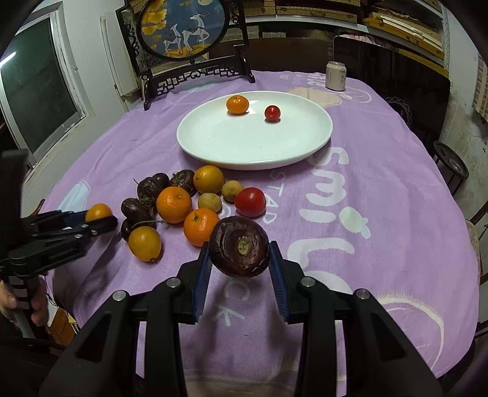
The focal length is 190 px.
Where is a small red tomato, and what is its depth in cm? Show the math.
Pixel: (251, 200)
Endpoints: (235, 202), (266, 202)
Size in the image = 266 - 235 = 31 px
Real size ≈ 3.2 cm
Depth = focal length · real size / size in the image = 190 · 3.2 / 31 = 19.6 cm
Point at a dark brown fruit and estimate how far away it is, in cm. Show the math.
Pixel: (239, 244)
Endpoints: (209, 246), (268, 246)
Size in the image = 268 - 209 = 59 px
Real size ≈ 3.6 cm
Depth = focal length · real size / size in the image = 190 · 3.6 / 59 = 11.6 cm
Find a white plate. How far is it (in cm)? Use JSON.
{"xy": [244, 142], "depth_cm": 28.5}
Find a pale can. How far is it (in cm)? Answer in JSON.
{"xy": [336, 71], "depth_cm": 40.0}
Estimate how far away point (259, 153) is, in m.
0.262
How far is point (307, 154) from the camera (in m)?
0.211
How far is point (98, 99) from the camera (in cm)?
95.6
